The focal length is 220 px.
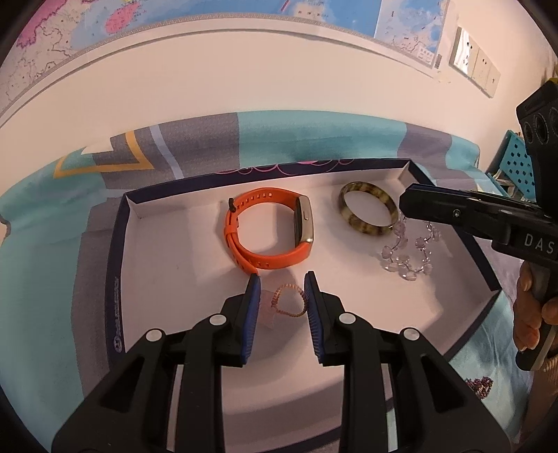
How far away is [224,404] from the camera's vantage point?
85mm

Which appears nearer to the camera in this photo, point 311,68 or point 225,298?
point 225,298

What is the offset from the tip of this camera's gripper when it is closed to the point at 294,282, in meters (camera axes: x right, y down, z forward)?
(0.009, 0.004, 0.009)

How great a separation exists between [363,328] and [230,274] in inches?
3.74

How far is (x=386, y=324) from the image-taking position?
12.6 cm

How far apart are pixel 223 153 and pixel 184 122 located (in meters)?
0.06

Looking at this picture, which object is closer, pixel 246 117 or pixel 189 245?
pixel 189 245

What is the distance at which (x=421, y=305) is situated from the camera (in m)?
0.14

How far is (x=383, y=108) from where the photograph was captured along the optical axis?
0.25 metres

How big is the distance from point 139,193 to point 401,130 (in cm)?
34.3

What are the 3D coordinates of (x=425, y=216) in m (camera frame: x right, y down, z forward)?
(0.088, -0.005, 0.110)

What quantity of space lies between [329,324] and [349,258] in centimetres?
8.9

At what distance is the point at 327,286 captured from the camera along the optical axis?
140 millimetres

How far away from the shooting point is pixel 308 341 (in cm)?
11.6

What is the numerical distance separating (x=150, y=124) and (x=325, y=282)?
0.23 metres

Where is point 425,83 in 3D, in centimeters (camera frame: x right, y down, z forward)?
(23.0, -22.5, 22.6)

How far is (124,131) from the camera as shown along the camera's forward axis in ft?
0.56

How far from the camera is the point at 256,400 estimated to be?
9.0 cm

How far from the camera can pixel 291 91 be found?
0.21 m

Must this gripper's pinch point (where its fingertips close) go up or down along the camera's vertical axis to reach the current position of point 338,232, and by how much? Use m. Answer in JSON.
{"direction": "up", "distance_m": 0.028}

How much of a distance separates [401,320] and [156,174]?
27.0 cm

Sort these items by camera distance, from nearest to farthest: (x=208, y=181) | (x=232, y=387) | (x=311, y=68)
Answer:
(x=232, y=387), (x=208, y=181), (x=311, y=68)

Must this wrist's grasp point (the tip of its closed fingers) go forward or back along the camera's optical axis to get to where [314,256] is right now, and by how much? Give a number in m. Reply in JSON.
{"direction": "forward", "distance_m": 0.023}

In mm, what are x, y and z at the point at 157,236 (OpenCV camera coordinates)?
(-96, 9, 146)

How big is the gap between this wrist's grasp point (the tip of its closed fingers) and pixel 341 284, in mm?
45

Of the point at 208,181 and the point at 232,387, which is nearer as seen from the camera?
the point at 232,387

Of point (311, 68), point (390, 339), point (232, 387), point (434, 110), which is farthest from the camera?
point (434, 110)
